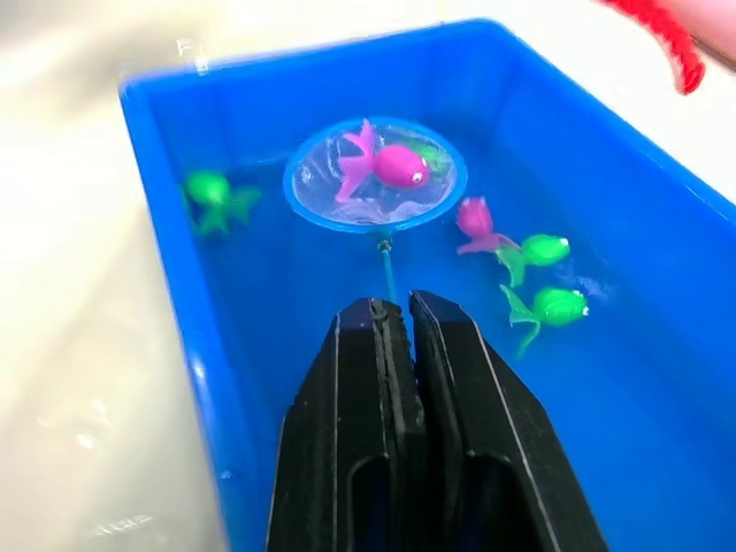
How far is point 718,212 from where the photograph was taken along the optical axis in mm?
165

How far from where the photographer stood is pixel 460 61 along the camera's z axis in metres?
0.252

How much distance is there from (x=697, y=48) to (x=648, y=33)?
0.146 feet

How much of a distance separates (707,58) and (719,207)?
13.16 inches

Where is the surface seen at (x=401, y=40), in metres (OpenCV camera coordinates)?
(0.017, -0.122, 0.236)

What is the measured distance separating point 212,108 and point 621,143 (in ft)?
0.620

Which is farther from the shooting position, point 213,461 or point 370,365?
point 213,461

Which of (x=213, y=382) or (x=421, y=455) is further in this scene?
(x=213, y=382)

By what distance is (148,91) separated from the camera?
205mm

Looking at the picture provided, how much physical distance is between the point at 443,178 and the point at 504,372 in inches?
5.04

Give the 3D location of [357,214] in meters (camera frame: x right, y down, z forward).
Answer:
(-0.005, -0.022, 0.174)

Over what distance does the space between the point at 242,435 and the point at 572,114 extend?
199mm

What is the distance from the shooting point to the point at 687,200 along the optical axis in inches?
6.83

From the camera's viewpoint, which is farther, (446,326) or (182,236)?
(182,236)

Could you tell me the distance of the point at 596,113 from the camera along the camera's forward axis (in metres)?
0.200

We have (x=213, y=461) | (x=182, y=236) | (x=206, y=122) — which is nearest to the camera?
(x=213, y=461)

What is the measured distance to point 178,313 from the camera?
13.4 cm

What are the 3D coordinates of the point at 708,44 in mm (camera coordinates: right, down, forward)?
(312, -211, 411)

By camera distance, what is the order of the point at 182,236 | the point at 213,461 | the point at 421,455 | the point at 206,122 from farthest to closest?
the point at 206,122
the point at 182,236
the point at 213,461
the point at 421,455

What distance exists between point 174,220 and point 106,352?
79 mm

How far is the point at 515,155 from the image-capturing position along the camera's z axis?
0.251 m

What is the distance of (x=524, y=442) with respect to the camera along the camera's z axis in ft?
0.192

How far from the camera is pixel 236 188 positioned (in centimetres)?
23.8
